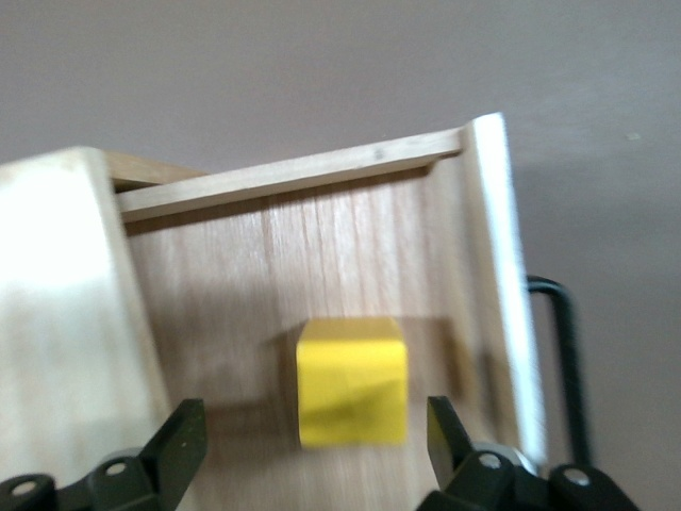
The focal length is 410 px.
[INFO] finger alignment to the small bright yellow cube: right: 1.4 cm; up: 1.7 cm
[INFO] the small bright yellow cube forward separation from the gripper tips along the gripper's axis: 0.7 cm
